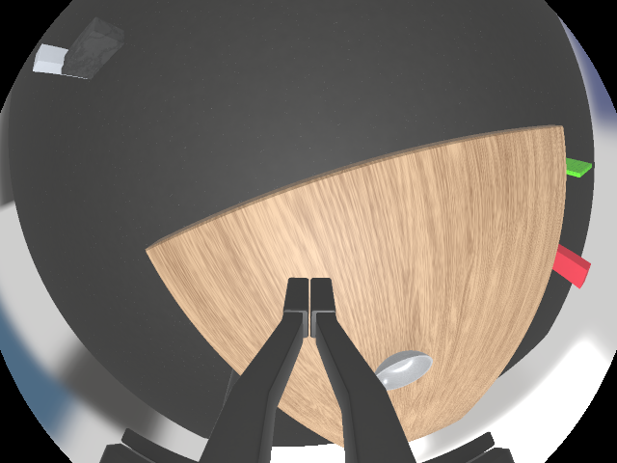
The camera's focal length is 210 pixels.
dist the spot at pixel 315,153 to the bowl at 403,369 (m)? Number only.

0.803

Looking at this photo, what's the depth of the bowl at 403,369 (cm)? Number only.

22.5

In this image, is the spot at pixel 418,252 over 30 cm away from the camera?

nope

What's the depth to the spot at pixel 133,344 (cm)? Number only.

133.1

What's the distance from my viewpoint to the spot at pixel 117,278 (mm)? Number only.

1040

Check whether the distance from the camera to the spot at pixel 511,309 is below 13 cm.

nope

